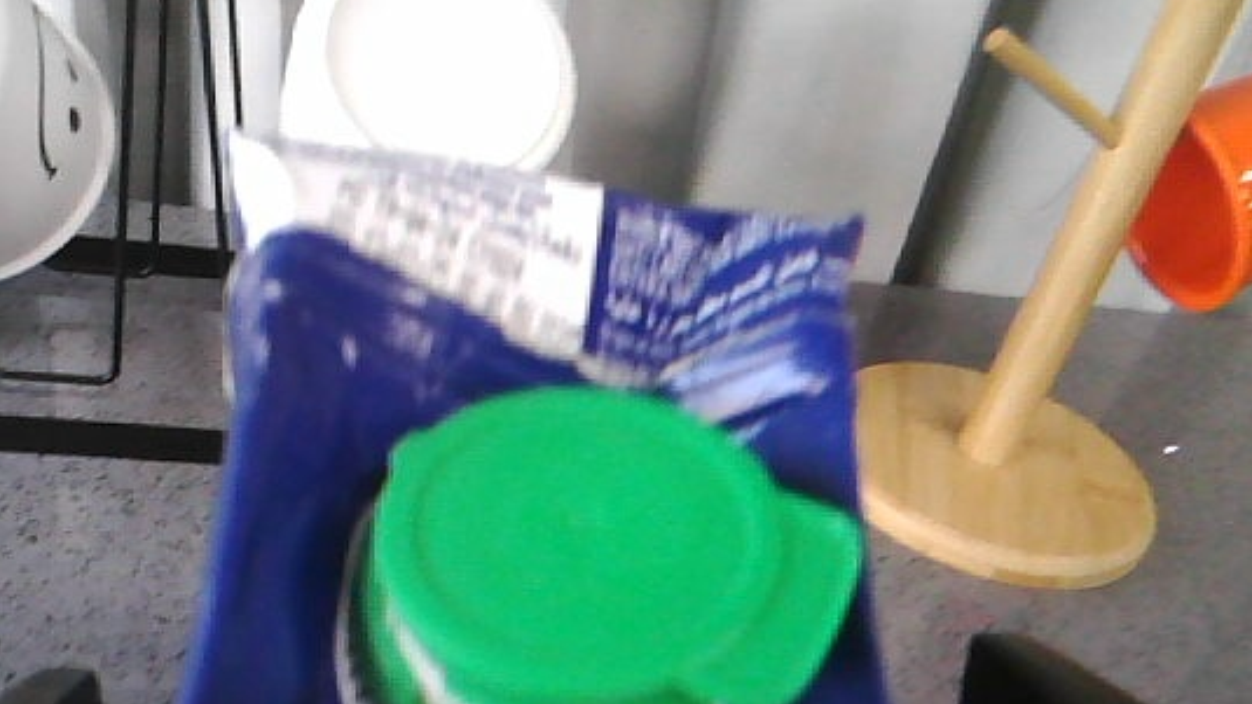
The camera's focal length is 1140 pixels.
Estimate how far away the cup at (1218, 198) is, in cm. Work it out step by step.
True size ≈ 6.9 cm
Endpoints: (1218, 87), (1218, 307)
Apparent size = 307 - 87 = 220 px
Depth = focal length * true size / apparent size = 1140 * 6.9 / 220 = 35.8 cm
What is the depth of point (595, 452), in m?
0.085
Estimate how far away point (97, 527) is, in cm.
35.6
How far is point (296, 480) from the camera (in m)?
0.085
